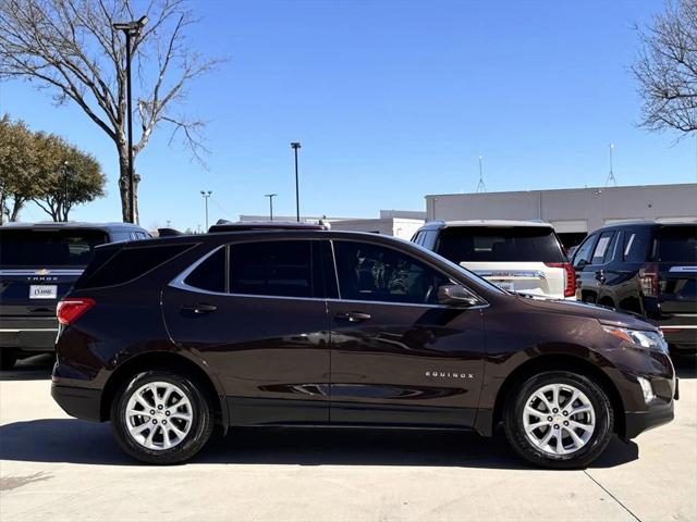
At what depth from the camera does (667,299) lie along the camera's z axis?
785cm

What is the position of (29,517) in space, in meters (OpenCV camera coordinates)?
(-2.00, 1.61, 4.06)

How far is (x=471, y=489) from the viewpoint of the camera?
4.45 meters

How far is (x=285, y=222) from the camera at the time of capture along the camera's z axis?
26.1ft

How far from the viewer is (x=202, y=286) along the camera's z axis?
5.07 m

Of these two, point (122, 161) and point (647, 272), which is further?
point (122, 161)

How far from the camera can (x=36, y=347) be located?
793 cm

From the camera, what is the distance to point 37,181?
125 ft

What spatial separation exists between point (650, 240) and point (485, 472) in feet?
15.4

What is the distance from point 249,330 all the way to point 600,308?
2.76 meters

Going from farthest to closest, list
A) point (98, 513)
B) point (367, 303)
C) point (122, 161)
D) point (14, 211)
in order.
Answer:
point (14, 211), point (122, 161), point (367, 303), point (98, 513)

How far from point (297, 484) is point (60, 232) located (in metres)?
5.11

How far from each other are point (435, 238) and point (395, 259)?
123 inches

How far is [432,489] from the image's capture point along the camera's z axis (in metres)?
4.46

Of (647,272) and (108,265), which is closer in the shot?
(108,265)

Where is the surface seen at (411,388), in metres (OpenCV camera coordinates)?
(0.47, 0.95, 4.80)

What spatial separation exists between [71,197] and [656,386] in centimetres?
4705

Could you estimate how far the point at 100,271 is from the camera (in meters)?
5.23

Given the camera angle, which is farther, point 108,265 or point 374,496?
point 108,265

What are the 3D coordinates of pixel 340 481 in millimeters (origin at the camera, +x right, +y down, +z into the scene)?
(-59, 1585, 4645)

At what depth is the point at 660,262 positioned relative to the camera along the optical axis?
794cm

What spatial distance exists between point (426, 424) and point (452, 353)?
572 mm

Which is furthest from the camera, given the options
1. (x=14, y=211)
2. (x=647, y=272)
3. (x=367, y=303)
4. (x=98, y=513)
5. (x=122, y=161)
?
(x=14, y=211)
